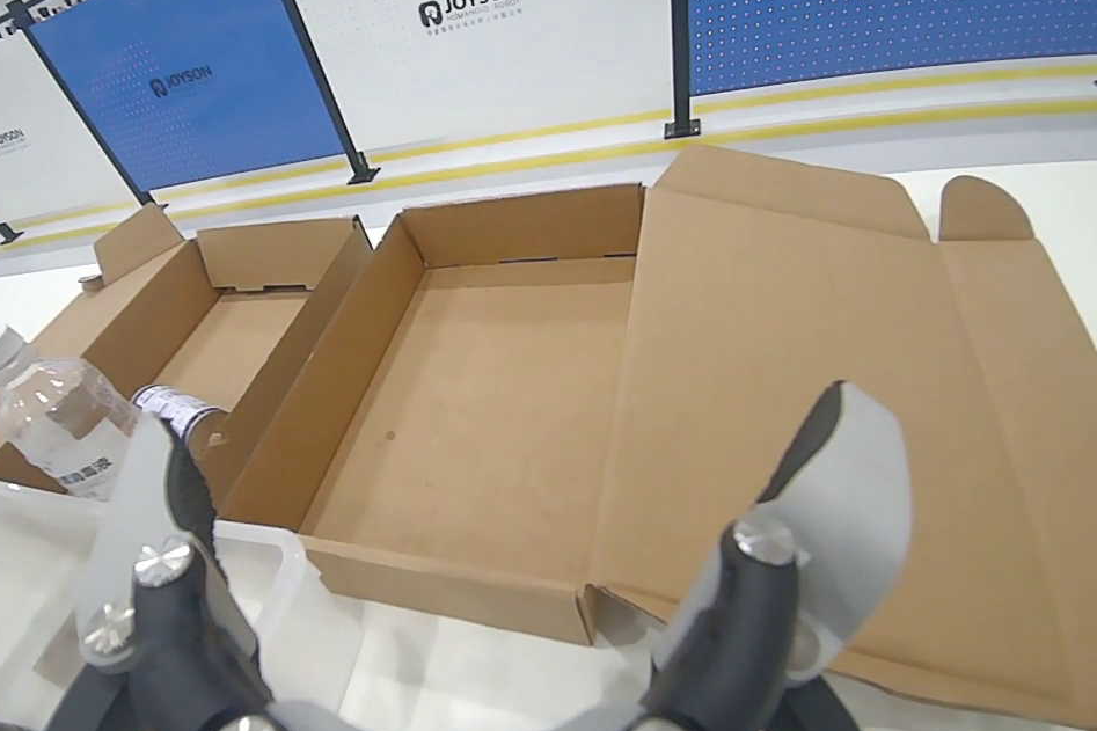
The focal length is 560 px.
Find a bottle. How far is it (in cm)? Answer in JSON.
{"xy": [63, 410], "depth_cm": 30.7}
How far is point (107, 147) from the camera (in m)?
3.056
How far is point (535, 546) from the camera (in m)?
0.321
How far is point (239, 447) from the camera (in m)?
0.381
